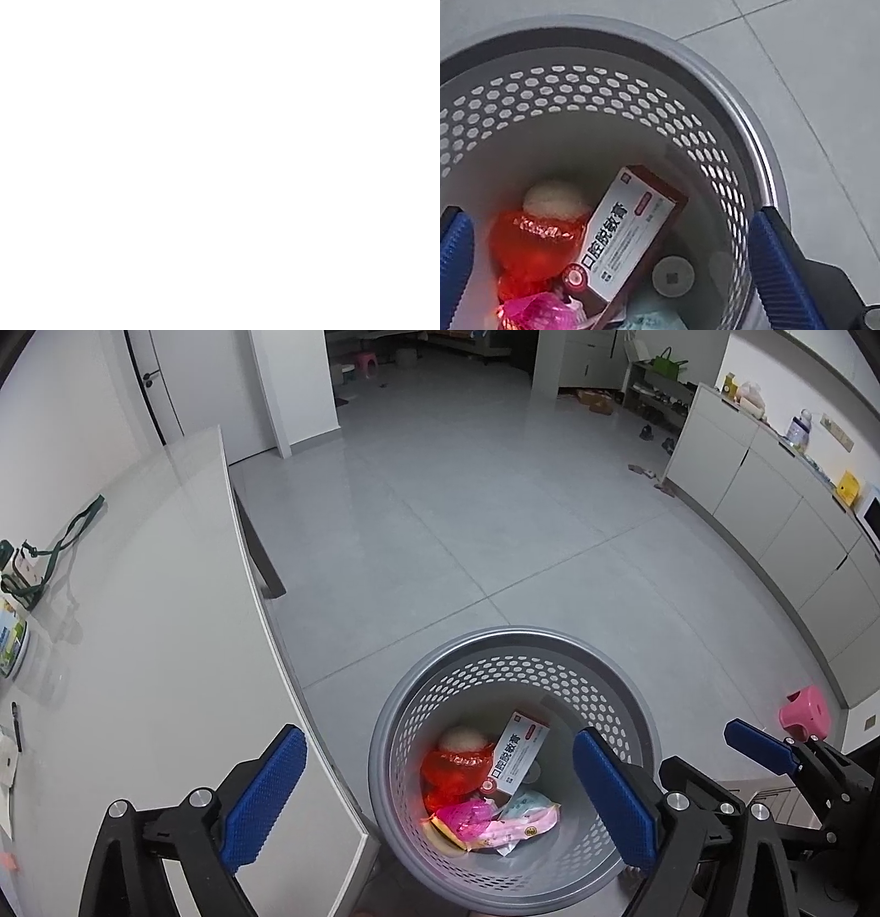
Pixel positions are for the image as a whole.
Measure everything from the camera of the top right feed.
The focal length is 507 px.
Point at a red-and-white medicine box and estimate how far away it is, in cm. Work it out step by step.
Location: (628, 230)
Endpoints: (589, 220), (643, 260)
Span in the image = sqrt((643 - 589)**2 + (260 - 220)**2) = 67 px
Real span ~ 5.4 cm
Distance from the camera = focal length * real span / span in the image = 507 * 5.4 / 67 = 40.9 cm
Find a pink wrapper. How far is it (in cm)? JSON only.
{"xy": [538, 318], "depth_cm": 40.7}
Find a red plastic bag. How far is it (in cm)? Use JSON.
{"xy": [529, 246], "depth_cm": 41.5}
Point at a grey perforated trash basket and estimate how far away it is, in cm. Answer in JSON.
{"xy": [738, 148], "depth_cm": 25.7}
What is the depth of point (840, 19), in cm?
111.4
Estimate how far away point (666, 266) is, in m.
0.43
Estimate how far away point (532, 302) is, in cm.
41.2
